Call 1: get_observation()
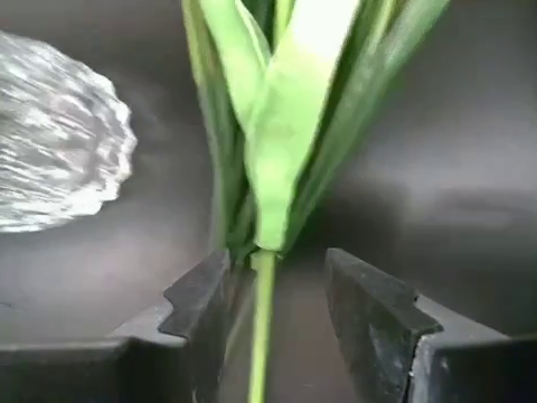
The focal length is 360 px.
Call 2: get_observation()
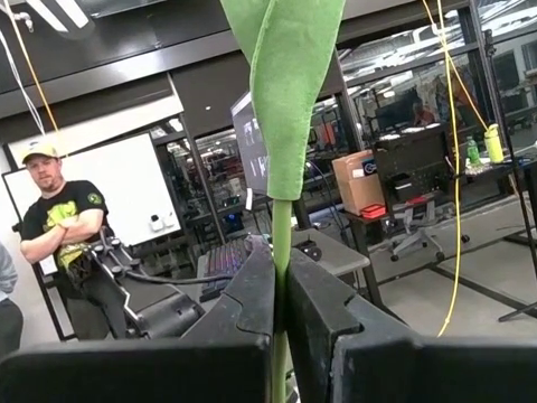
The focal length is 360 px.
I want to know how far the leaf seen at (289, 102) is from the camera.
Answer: Approximately 88 millimeters
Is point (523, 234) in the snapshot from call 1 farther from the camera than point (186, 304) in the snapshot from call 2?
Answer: No
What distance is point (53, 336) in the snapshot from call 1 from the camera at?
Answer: Approximately 160 millimeters
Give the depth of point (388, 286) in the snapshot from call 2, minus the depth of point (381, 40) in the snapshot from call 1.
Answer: 2825 millimeters
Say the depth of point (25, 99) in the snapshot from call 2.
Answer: Approximately 3019 millimeters
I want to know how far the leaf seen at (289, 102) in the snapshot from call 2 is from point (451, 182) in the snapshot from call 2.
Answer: Approximately 2342 millimeters
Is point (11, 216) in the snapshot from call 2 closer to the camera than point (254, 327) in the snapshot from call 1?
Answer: No
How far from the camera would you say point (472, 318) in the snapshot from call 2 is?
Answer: Approximately 2216 millimeters
